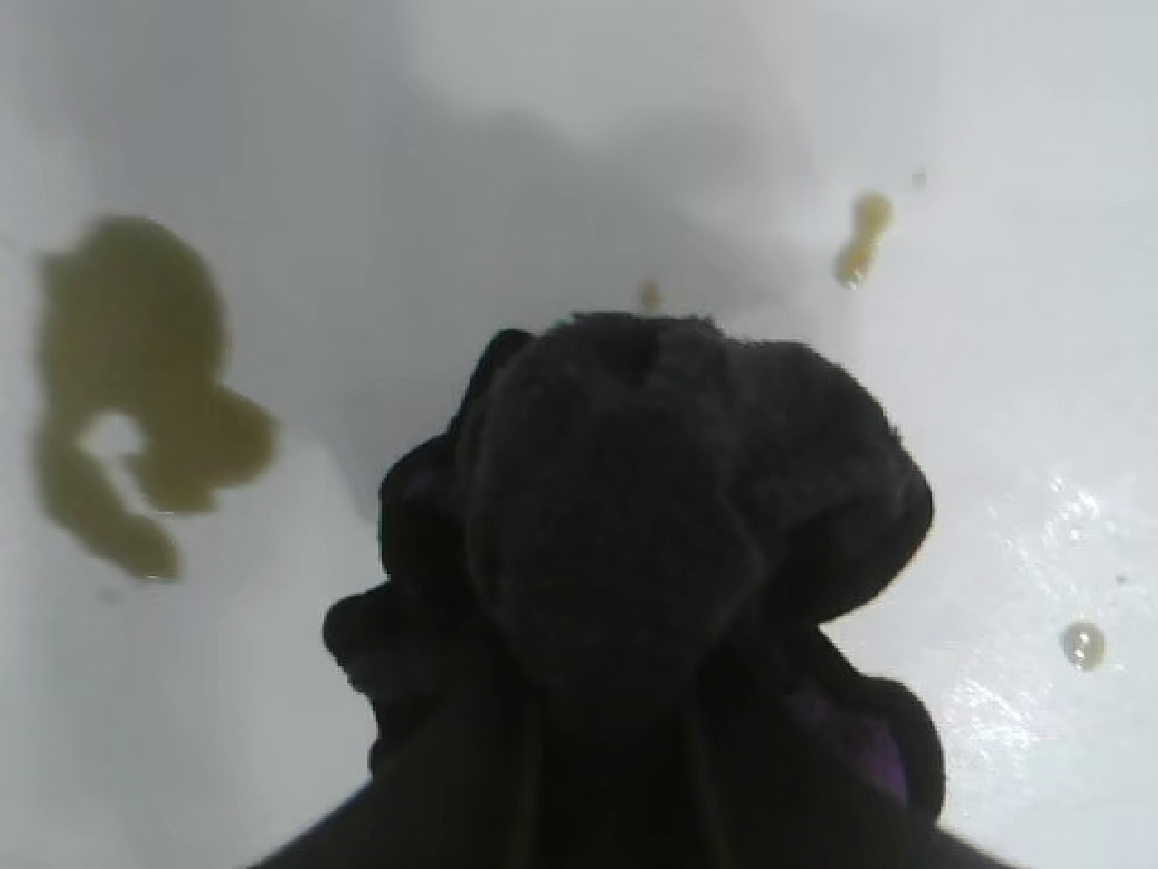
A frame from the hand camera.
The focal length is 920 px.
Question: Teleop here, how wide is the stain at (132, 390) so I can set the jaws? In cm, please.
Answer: I'd estimate 4.6 cm.

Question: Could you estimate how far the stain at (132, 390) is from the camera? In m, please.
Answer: Maybe 0.197 m.

